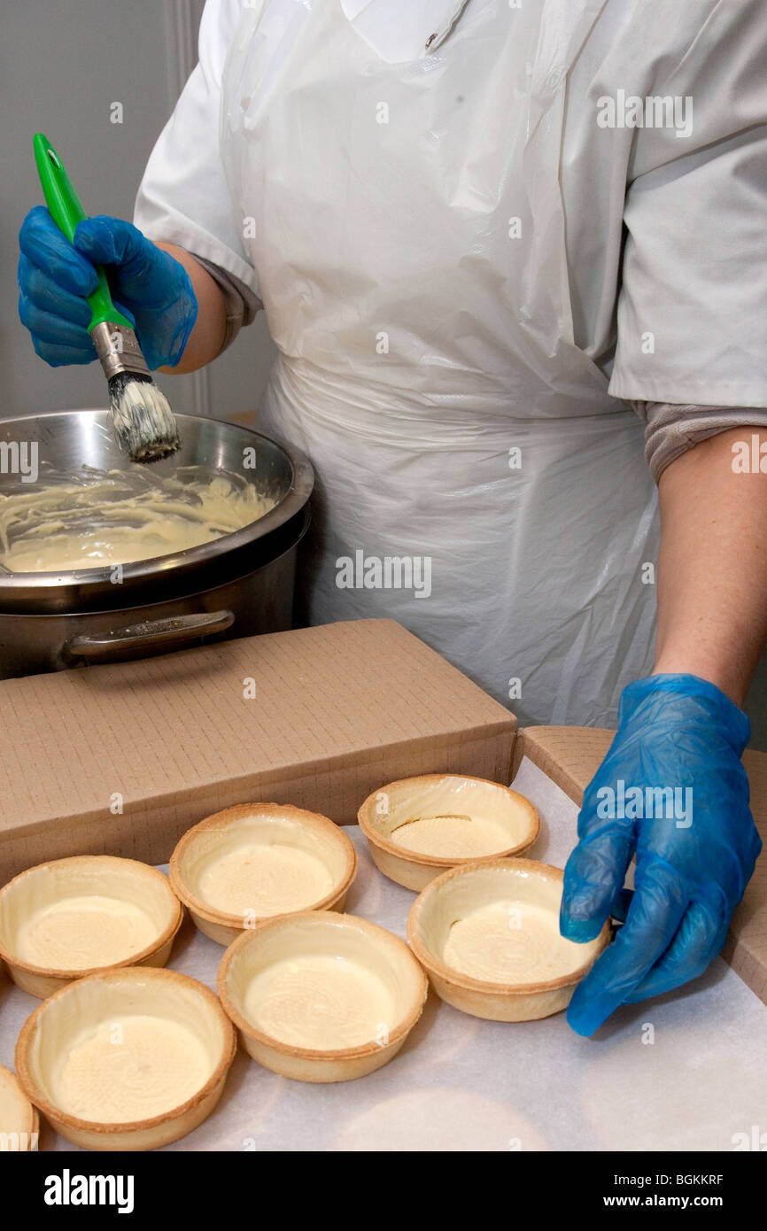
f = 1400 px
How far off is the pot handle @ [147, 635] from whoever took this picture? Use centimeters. 77.3 cm.
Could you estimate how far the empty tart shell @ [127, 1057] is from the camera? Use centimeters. 63.3 cm.
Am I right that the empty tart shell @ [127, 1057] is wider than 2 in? Yep.
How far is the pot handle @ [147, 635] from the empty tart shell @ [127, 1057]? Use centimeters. 23.6 cm.
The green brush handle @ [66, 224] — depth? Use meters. 0.833 m.
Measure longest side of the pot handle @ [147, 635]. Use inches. 3.8 in.
